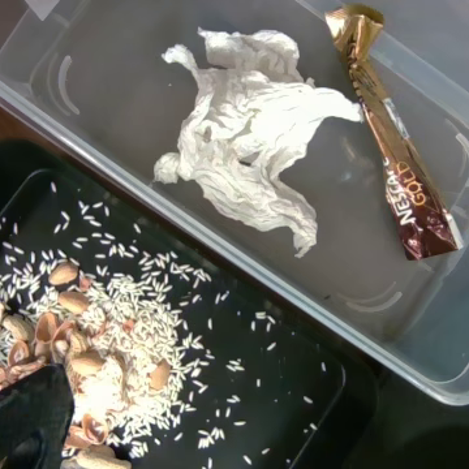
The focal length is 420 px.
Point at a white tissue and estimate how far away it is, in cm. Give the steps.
Pixel: (250, 124)
Endpoints: (210, 201), (296, 44)
Size in the image = √((296 - 210)² + (201 - 44)²) = 179 px
Real size ≈ 11.3 cm
Distance from the camera = focal length × real size / size in the image = 420 × 11.3 / 179 = 26.5 cm
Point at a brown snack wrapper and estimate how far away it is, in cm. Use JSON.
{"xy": [427, 229], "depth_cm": 27.1}
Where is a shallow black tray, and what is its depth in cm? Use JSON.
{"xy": [1, 197], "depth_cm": 26.7}
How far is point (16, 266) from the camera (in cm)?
26.6
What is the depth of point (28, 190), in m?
0.27
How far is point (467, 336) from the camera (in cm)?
21.5
